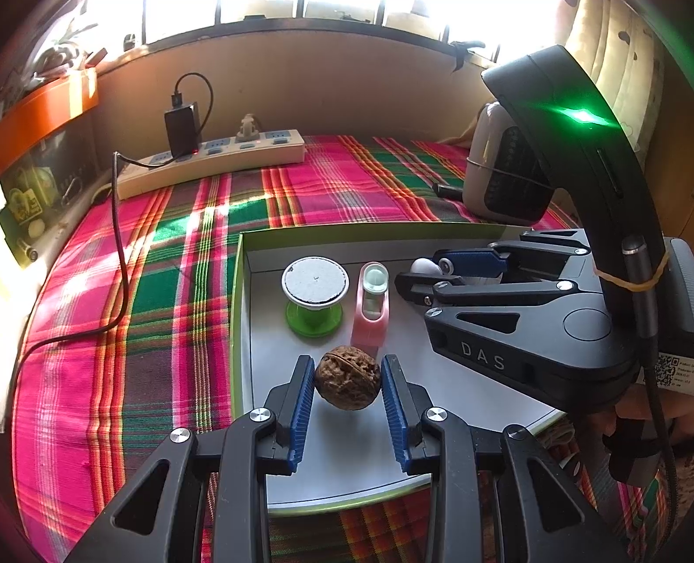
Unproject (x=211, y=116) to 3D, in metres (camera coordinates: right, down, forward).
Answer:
(-0.231, -0.287, 0.359)

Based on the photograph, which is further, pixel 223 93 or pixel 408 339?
pixel 223 93

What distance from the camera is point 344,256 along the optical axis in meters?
0.18

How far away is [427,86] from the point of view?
0.40 meters

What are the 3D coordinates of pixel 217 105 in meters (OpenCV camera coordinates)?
(-0.219, -0.304, 0.350)

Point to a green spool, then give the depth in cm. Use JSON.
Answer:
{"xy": [315, 295], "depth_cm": 12.9}

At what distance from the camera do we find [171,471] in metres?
0.04

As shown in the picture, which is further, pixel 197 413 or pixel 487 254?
pixel 487 254

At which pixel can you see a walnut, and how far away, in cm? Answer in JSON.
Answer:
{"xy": [347, 378], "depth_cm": 10.8}

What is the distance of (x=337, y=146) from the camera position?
36.9 centimetres

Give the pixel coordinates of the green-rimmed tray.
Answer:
[239,303]

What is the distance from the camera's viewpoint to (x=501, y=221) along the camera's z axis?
0.866 ft

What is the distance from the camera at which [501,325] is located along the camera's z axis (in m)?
0.09

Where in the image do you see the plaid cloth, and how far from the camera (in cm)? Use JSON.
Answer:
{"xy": [126, 324], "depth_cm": 13.7}

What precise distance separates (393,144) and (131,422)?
48.0 centimetres

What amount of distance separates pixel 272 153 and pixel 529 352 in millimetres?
321

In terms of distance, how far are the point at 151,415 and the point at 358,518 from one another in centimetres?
11.8

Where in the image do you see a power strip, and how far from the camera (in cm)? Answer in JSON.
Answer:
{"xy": [211, 161], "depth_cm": 27.0}

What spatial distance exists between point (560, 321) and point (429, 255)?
13.9 cm

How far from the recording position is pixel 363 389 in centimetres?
10.6

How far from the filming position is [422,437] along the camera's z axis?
69 mm

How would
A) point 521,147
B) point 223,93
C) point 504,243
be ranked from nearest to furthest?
point 504,243 < point 521,147 < point 223,93
